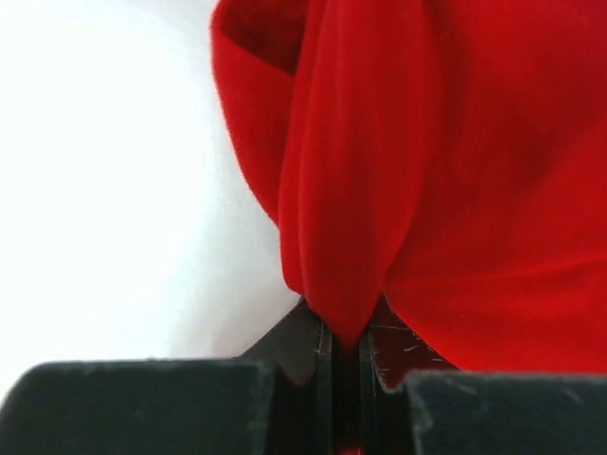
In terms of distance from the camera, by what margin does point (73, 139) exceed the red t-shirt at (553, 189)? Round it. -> Taking the red t-shirt at (553, 189) as the reference, point (73, 139) is farther away by 0.02 m.
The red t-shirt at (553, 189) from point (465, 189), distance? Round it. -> The actual distance between the red t-shirt at (553, 189) and point (465, 189) is close to 0.03 m.
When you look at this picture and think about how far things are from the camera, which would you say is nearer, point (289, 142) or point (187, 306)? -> Between point (289, 142) and point (187, 306), the lens is nearest to point (289, 142).
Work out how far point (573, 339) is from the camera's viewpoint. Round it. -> The camera sees point (573, 339) at a depth of 0.14 m.
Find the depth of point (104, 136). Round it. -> The depth of point (104, 136) is 0.15 m.
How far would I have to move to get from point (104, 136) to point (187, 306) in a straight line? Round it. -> The distance separating point (104, 136) and point (187, 306) is roughly 0.07 m.
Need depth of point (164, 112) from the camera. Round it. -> By my estimate, point (164, 112) is 0.14 m from the camera.
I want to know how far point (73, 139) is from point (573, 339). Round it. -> Point (573, 339) lies at a distance from point (73, 139) of about 0.19 m.
